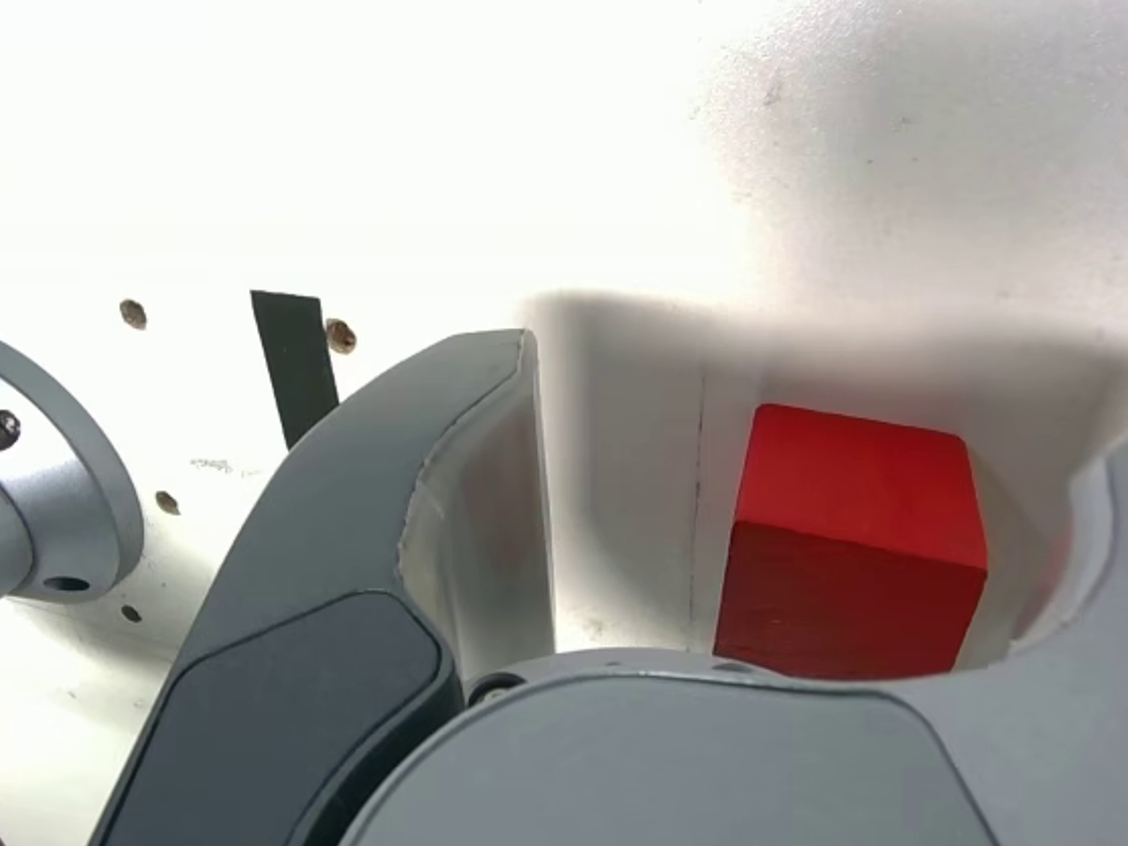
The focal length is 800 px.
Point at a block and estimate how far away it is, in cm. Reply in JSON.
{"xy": [855, 556], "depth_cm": 12.6}
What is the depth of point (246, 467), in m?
0.23
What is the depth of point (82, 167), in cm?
19.3
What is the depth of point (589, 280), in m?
0.16
